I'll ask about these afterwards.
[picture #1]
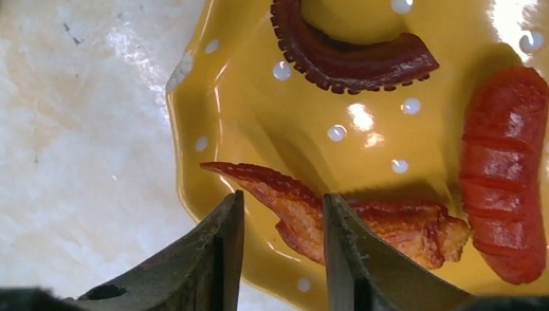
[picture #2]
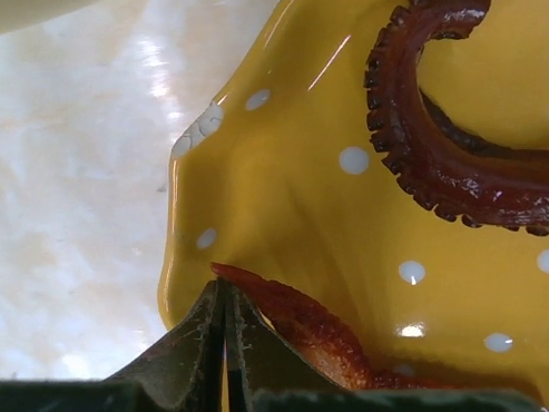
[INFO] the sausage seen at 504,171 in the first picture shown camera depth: 6.1 inches
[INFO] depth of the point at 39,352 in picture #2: 8.3 inches
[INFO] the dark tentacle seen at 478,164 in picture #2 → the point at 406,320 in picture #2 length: 2.0 inches
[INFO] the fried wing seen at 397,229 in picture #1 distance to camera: 7.2 inches
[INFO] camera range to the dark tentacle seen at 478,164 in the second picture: 3.9 inches
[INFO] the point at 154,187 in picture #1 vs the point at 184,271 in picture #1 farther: The point at 154,187 in picture #1
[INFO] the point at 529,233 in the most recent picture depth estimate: 4.5 inches
